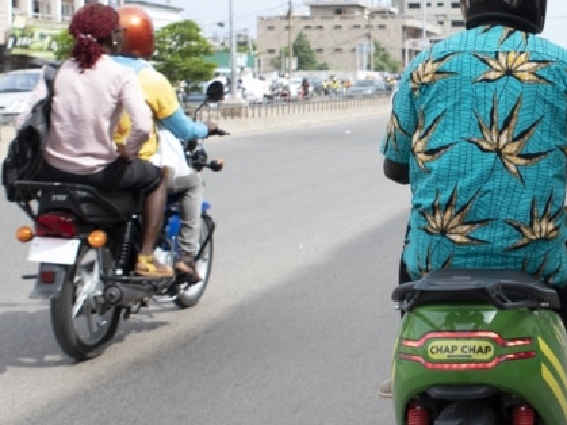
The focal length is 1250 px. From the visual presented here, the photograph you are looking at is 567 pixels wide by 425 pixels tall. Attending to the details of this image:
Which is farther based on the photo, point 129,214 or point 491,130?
point 129,214

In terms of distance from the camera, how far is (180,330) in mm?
7329

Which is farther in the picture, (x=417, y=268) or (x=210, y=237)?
(x=210, y=237)

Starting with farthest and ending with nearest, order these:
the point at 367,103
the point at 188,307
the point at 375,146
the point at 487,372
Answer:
1. the point at 367,103
2. the point at 375,146
3. the point at 188,307
4. the point at 487,372

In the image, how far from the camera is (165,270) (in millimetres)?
6926

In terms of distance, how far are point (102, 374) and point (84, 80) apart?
1.45 meters

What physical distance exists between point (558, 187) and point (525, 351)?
23.2 inches

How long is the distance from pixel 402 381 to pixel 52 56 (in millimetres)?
51844

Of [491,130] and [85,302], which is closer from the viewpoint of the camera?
[491,130]

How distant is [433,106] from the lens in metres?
3.67

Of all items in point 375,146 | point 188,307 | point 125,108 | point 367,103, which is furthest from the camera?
point 367,103

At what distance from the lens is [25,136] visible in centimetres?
630

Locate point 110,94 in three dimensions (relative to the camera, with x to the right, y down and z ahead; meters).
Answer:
(-0.84, -0.58, 6.33)

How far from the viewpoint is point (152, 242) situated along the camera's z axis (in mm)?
6768

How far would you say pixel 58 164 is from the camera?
6.38 meters

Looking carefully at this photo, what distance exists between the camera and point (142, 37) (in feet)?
22.6

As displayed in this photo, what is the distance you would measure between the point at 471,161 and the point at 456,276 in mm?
360

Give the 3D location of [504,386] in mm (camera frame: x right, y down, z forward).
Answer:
(589, 467, 3303)

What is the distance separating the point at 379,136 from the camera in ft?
112

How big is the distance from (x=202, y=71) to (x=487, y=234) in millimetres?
39724

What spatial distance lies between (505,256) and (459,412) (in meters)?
0.50

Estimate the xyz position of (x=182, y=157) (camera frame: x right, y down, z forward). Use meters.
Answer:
(-0.56, -0.31, 7.15)

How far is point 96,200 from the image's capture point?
6391 millimetres
